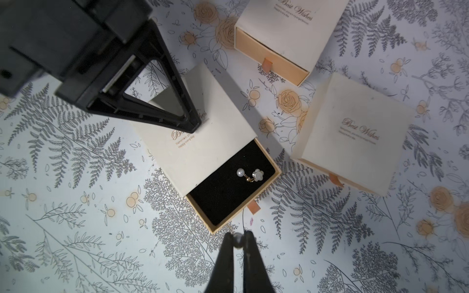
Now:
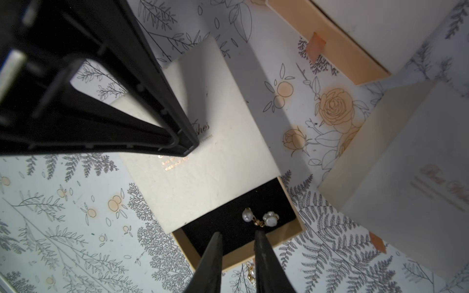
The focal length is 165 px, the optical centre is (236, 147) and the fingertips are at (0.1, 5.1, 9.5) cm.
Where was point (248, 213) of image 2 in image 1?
[241, 170]
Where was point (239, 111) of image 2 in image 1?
[224, 101]
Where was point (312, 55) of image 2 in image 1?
[266, 72]
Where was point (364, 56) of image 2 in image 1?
[293, 65]
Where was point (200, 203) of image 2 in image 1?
[205, 167]
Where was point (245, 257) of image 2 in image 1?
[243, 205]
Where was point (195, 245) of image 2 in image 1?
[204, 210]
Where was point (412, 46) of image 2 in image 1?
[315, 57]
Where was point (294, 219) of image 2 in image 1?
[273, 173]
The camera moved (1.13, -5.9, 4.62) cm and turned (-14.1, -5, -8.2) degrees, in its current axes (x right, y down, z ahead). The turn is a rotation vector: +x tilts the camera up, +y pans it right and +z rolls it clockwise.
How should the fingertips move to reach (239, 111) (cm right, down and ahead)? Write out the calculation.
Match in image 1: (224, 101)
Lens distortion: small
With the camera's turn undone = (224, 101) rotated by (14.1, 5, 8.2) degrees = (248, 53)
Parallax in y = 53 - 111 = -58 px
Pixels from centre = 53 - 147 = -94 px
Depth = (focal length * move down - pixels from centre * move ahead) / parallax = (165 * (-5.9) - (-94) * 4.62) / (-58) = (-973.5 - (-434.28)) / (-58) = -539.22 / (-58) = 9.3 cm
Right of the camera = (x - centre x) * depth / focal length = (239 - 236) * 9.3 / 165 = 0.2 cm
Down from the camera = (y - centre y) * depth / focal length = (111 - 147) * 9.3 / 165 = -2.0 cm
Offset = (right, down, depth) - fingertips = (0.2, -2.0, 9.3) - (0.1, 5.1, 9.5) = (0.1, -7.1, -0.2) cm
Would the fingertips close on that exact spot? no
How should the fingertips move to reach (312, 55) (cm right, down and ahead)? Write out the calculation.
Match in image 1: (266, 72)
Lens distortion: small, but non-square pixels can throw off triangulation
Depth by eye ≈ 11.2 cm
Right of the camera ≈ 5.1 cm
Down from the camera ≈ -5.9 cm
Offset = (right, down, depth) - fingertips = (5.1, -5.9, 11.2) - (0.1, 5.1, 9.5) = (5.0, -11.0, 1.7) cm
Would the fingertips close on that exact spot? no
